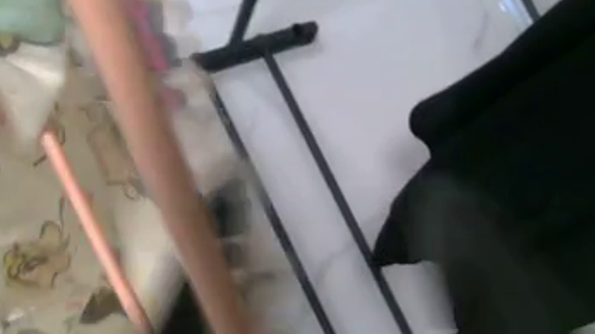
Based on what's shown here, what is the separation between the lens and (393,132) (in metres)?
1.232

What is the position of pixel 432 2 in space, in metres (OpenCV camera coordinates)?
(0.332, -0.402, 1.387)

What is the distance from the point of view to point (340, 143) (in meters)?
1.182

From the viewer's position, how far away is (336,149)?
3.850 feet

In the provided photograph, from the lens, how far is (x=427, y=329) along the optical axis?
1100mm

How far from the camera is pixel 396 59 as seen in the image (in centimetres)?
130.0

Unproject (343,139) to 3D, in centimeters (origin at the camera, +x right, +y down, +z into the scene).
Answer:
(9.8, -5.7, 118.8)

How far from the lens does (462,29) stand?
54.68 inches

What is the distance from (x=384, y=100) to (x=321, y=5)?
260mm

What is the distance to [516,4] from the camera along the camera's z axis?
145.3 cm

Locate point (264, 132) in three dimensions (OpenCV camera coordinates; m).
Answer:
(-0.067, -0.069, 1.138)

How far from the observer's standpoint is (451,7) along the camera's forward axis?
140.0 cm

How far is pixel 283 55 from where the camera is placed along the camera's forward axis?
3.965 feet
